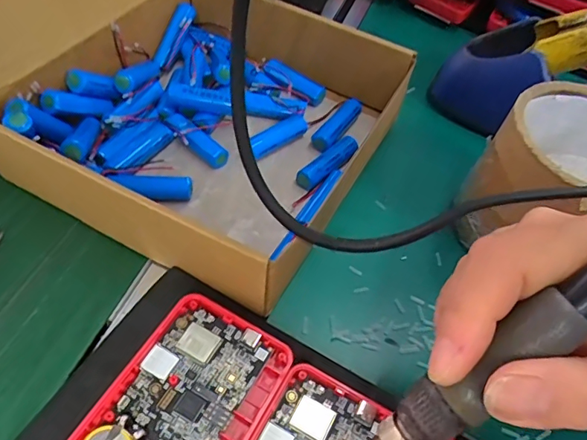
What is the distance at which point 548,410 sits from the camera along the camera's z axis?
13.1 cm

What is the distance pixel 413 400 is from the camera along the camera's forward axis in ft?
0.500

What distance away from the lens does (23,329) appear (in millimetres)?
247

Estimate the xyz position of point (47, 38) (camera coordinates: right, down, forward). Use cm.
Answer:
(-14.8, -11.0, 29.8)

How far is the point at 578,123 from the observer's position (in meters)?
0.288

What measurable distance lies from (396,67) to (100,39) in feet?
0.658

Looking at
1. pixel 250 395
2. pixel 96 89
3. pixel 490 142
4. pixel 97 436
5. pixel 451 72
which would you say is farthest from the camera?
pixel 451 72

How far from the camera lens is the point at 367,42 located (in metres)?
0.337

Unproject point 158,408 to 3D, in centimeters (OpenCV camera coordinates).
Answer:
(-5.8, 8.1, 21.1)

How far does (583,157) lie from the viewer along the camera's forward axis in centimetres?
29.6

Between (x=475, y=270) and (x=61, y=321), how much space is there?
0.206 meters

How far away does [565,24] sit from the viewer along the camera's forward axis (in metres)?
0.333

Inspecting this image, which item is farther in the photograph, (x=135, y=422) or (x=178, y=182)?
(x=178, y=182)

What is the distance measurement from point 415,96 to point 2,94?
29.8 cm

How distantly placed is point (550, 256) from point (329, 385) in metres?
0.123

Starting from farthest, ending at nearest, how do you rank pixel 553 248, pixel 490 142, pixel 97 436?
pixel 490 142 > pixel 97 436 > pixel 553 248

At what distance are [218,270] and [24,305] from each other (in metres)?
0.105

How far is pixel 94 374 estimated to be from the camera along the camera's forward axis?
8.84 inches

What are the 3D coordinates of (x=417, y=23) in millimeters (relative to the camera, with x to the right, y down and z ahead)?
(126, -200, 492)

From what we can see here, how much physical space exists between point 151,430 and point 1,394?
7.8cm

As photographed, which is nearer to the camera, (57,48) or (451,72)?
(57,48)

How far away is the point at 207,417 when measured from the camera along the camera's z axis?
21.1cm
